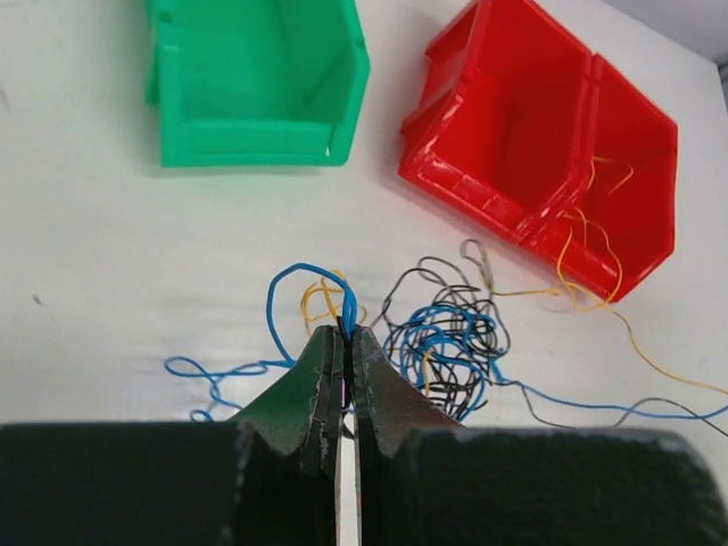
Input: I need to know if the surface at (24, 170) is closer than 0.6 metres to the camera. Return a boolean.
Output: True
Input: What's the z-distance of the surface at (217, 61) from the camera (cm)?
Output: 33.9 centimetres
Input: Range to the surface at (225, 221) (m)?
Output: 0.318 metres
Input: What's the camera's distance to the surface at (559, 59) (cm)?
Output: 42.7 centimetres
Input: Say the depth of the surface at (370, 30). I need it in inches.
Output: 16.4 inches
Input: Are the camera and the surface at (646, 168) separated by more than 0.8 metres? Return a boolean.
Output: False
